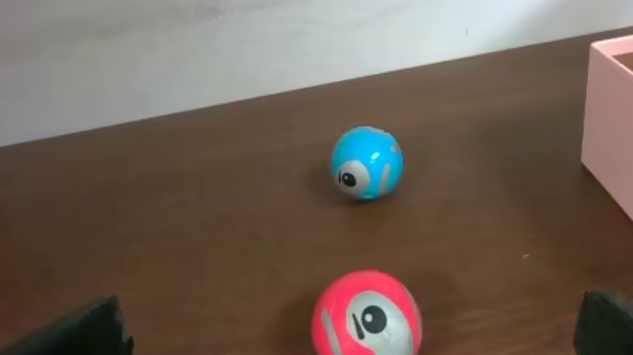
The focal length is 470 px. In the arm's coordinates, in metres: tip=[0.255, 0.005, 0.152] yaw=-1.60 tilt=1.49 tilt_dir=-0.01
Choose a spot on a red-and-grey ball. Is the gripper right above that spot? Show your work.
Red-and-grey ball: pixel (365, 329)
Where the gripper would land: below the image
Gap right in the image ≈ -0.015 m
Gap up in the image ≈ 0.085 m
Image right, in the arm's axes = (cos(yaw), sin(yaw)) = (cos(-1.60), sin(-1.60)) = (-0.029, -1.000)
Image up, in the arm's axes = (-sin(yaw), cos(yaw)) = (1.000, -0.029)
Move = gap right * image right + gap up * image up = -0.015 * (-0.029, -1.000) + 0.085 * (1.000, -0.029) = (0.085, 0.013) m
New position = tip + move = (0.255, 0.005) + (0.085, 0.013) = (0.340, 0.018) m
Distance to move = sqrt(0.085^2 + 0.013^2) = 0.086 m
Lined up (within 0.02 m)? 0.086 >= 0.02, so no
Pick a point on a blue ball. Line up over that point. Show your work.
Blue ball: pixel (365, 154)
Where the gripper would land: below the image
Gap right in the image ≈ -0.014 m
Gap up in the image ≈ 0.250 m
Image right, in the arm's axes = (cos(yaw), sin(yaw)) = (cos(-1.60), sin(-1.60)) = (-0.029, -1.000)
Image up, in the arm's axes = (-sin(yaw), cos(yaw)) = (1.000, -0.029)
Move = gap right * image right + gap up * image up = -0.014 * (-0.029, -1.000) + 0.250 * (1.000, -0.029) = (0.250, 0.007) m
New position = tip + move = (0.255, 0.005) + (0.250, 0.007) = (0.505, 0.012) m
Distance to move = sqrt(0.250^2 + 0.007^2) = 0.250 m
Lined up before the move (within 0.02 m)? 0.250 >= 0.02, so no
